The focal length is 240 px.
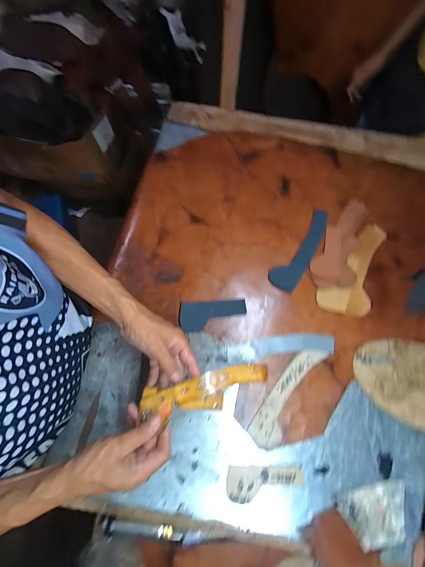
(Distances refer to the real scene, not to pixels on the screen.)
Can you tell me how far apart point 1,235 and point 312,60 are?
1.31 metres

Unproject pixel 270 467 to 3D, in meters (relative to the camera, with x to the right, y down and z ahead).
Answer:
(0.096, 0.304, 0.403)

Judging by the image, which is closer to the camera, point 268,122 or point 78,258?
point 78,258

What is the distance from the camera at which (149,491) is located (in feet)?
1.25

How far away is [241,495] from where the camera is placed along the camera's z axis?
38.8cm

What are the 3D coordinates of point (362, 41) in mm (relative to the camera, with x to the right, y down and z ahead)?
(555, -897, 903)

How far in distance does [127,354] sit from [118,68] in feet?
4.84

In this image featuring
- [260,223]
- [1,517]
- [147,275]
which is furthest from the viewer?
[260,223]

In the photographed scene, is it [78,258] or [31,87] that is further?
[31,87]

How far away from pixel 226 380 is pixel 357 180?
1.757 feet

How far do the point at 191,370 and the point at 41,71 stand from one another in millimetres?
1775

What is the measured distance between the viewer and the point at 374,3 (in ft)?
2.67

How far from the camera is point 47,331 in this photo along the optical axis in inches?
12.27

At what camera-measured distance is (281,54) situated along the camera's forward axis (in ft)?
3.35

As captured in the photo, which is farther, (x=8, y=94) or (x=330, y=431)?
(x=8, y=94)

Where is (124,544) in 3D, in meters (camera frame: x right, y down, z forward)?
(-0.141, 0.418, 0.389)

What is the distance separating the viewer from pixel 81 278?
34.8 cm

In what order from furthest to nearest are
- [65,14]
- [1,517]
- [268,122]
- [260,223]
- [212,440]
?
[65,14]
[268,122]
[260,223]
[212,440]
[1,517]

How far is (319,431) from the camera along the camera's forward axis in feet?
1.36

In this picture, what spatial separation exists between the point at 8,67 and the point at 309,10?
1484 mm

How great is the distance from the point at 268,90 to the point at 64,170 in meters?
1.11

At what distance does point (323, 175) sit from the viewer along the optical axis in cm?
56.5

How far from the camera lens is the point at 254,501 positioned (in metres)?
0.39
